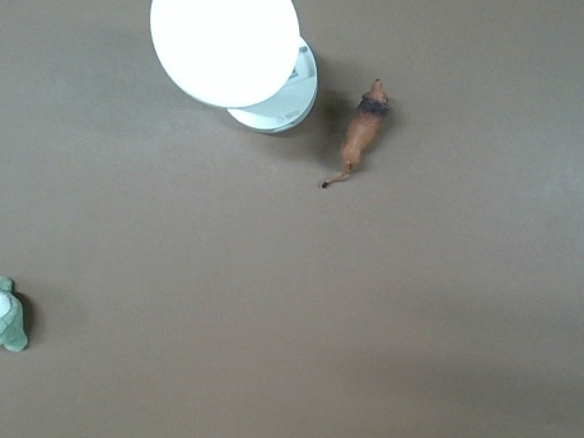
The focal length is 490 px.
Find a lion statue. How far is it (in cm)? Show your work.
Pixel: (360, 131)
Opposite edges: (336, 183), (382, 89)
Apparent span = sqrt((382 - 336)^2 + (183 - 89)^2) = 105 px
Real span: about 12.7 cm
Distance = focal length * real span / apparent span = 490 * 12.7 / 105 = 59.3 cm
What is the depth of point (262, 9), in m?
0.39
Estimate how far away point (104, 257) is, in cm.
65.1
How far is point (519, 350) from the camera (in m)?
0.65
